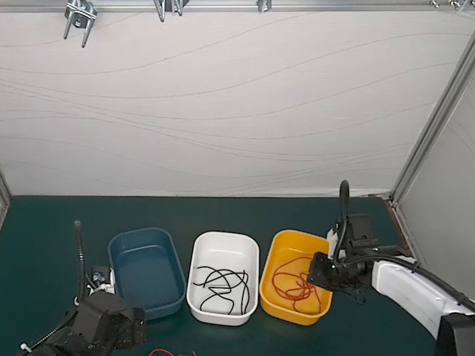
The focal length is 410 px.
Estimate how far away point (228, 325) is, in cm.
96.8
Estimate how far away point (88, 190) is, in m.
1.236
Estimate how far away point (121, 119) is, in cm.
107.1
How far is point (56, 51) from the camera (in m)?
0.917
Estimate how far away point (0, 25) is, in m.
0.879
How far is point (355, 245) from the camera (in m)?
0.749
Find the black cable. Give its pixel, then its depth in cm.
(220, 282), 104.2 cm
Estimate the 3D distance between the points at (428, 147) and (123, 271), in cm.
88.2
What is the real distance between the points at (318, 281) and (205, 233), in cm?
32.1
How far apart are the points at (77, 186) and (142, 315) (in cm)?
63.9
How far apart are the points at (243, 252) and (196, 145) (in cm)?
32.0
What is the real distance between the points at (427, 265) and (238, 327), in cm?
58.7
